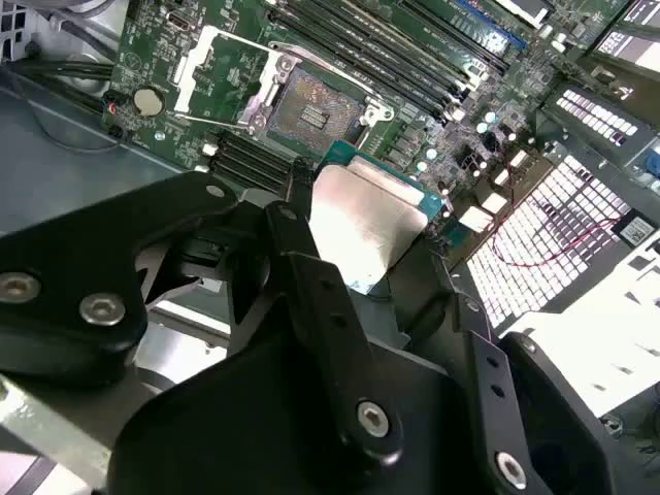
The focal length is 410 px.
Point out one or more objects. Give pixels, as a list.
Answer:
- cpu cover (248,42)

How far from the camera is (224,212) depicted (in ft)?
0.326

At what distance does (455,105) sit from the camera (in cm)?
28.8

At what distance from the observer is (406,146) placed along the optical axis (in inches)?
12.38

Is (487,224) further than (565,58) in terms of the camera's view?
Yes

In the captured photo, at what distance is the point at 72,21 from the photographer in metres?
0.290

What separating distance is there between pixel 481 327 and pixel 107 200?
9.5cm

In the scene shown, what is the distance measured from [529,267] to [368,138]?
5.88 inches

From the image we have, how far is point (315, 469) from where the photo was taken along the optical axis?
0.058m

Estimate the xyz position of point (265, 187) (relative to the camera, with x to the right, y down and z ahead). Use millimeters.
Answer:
(-52, -49, 343)

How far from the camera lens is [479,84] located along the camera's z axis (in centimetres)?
28.2

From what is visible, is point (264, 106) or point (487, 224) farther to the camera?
point (487, 224)

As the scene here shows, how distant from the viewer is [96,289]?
0.206ft

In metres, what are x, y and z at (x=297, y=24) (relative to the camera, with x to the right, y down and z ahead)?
(-0.021, -0.148, 0.271)

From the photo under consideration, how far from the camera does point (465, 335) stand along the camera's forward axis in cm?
9.9

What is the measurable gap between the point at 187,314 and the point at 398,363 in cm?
16.6

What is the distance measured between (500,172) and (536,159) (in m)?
0.027

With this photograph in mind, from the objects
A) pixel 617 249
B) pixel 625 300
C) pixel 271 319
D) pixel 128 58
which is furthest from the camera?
pixel 625 300
